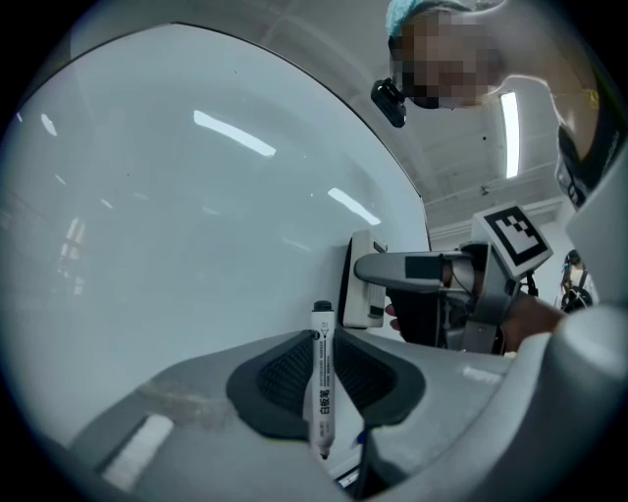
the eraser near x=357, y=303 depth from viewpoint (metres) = 0.139
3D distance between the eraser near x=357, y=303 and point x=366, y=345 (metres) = 0.067
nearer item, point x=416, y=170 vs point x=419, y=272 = point x=419, y=272
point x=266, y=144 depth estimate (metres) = 0.155
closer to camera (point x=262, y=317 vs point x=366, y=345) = point x=366, y=345
